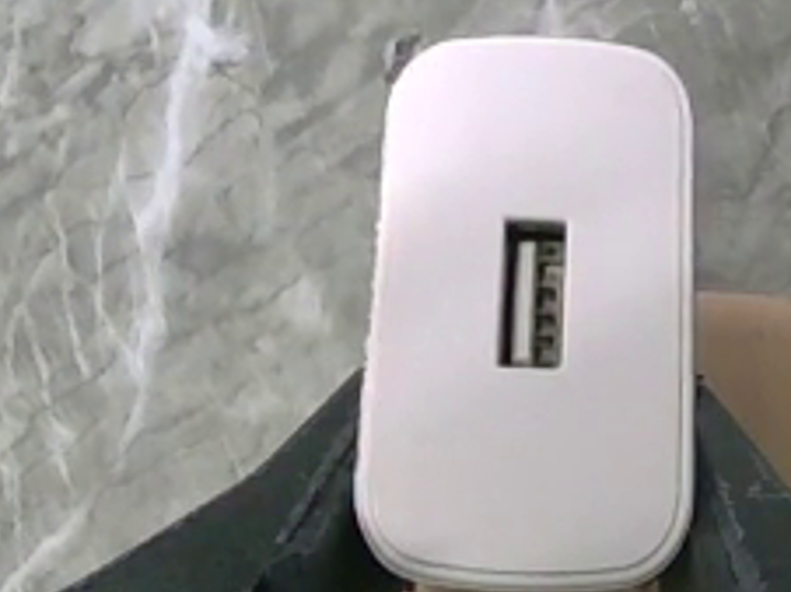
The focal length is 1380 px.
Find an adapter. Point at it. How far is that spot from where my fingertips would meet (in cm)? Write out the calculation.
Where the fingertips would meet: at (546, 407), depth ≈ 14.9 cm
Adapter: at (523, 436), depth ≈ 10.8 cm
Forward = object depth − fingertip depth = 10.8 − 14.9 = -4.1 cm
Right of the fingertips ≈ 0.0 cm
Down from the fingertips ≈ -0.2 cm
Distance = √(forward² + right² + down²) = √((-4.1)² + 0.0² + (-0.2)²) = 4.1 cm
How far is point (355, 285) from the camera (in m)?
0.235
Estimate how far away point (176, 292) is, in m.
0.236
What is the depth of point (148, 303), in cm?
23.5
